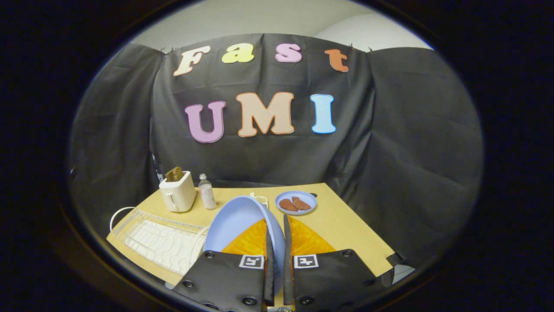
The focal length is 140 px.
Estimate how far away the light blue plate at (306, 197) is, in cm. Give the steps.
Physical size: about 19.4 cm
Edge pixels: (275, 203), (316, 203)
Apparent size = 316 - 275 = 41 px
Depth = focal length * physical size / apparent size = 140 * 19.4 / 41 = 66.2 cm
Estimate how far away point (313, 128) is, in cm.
89.7
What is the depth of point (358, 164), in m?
0.953
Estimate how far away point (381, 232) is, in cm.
71.2
